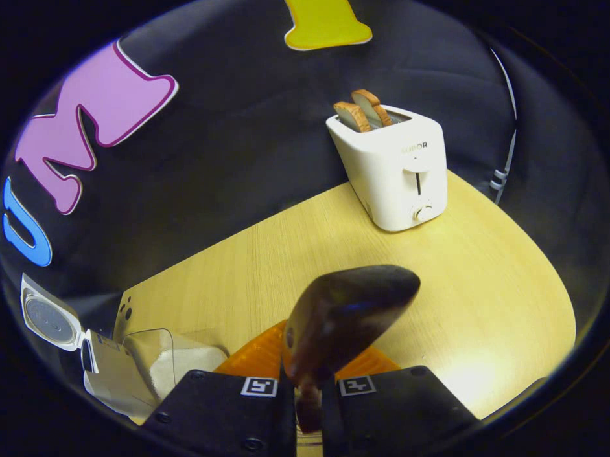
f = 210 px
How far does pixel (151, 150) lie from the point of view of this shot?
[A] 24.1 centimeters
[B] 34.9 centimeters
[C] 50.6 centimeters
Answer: [A]
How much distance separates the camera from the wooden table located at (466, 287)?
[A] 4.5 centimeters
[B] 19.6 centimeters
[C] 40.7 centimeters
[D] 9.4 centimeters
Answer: [B]
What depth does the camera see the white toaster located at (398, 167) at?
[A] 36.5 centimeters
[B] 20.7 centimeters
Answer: [B]
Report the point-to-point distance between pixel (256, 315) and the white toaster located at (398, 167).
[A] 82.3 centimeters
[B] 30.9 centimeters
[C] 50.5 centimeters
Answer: [B]
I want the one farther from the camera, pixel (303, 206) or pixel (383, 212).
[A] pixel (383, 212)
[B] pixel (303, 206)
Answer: [B]
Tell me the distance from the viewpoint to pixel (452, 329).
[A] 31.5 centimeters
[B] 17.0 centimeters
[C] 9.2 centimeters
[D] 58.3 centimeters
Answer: [B]
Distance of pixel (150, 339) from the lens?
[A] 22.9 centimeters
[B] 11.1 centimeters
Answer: [A]
